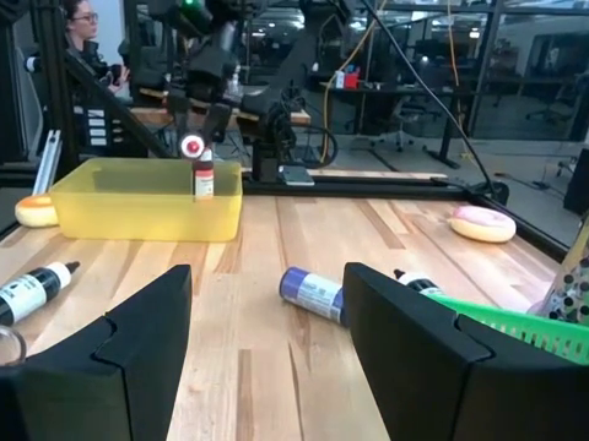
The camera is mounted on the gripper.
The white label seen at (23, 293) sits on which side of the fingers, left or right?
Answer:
left
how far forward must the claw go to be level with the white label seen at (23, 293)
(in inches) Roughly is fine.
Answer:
approx. 9 in
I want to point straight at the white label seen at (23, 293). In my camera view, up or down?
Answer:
down
